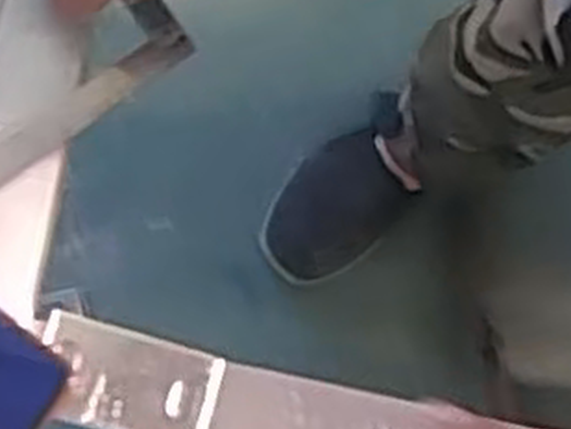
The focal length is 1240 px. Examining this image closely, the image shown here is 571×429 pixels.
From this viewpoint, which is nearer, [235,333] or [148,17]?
[148,17]

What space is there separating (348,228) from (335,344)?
10.4 cm

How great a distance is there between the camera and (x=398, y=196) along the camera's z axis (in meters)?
1.115

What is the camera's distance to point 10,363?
1.992ft

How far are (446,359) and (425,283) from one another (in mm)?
70

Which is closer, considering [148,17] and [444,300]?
[148,17]

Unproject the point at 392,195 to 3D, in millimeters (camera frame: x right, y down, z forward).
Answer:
(95, -18, 1116)

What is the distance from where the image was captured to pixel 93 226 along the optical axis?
43.81 inches

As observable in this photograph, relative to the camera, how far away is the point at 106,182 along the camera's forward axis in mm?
1119

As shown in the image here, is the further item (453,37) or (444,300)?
(444,300)

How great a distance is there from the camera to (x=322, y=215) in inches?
43.66

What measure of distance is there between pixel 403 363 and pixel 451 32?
12.80 inches

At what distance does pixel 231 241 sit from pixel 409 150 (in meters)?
0.192

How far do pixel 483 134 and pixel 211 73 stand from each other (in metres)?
0.306

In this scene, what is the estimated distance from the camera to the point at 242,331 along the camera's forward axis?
1.116 meters

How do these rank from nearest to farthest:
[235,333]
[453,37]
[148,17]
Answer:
[148,17]
[453,37]
[235,333]

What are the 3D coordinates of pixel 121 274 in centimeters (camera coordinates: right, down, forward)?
(-14.8, 5.4, 111.4)

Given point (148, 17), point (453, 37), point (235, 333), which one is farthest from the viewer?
point (235, 333)

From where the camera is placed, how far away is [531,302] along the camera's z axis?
113.2cm

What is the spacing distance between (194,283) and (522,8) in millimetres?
440

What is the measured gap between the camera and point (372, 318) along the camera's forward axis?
112.8 cm

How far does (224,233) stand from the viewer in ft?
3.728

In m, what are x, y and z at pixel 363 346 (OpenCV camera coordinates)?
(0.068, 0.116, 1.119)
